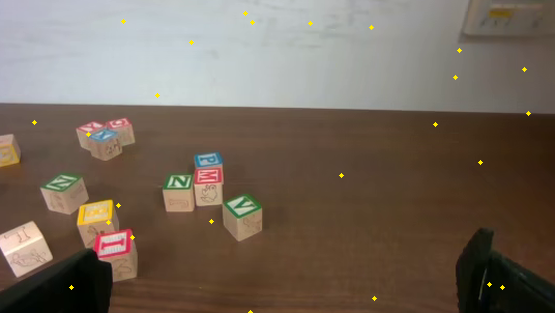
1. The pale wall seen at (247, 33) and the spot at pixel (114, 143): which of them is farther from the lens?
the pale wall seen at (247, 33)
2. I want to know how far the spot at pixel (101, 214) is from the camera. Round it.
about 13in
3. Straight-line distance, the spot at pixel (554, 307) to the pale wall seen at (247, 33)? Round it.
about 22in
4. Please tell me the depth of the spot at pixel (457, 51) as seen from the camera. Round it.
about 23in
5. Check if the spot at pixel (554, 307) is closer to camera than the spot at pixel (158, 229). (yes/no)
yes
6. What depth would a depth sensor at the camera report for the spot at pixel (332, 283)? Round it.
about 12in
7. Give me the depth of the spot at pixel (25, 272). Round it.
about 11in
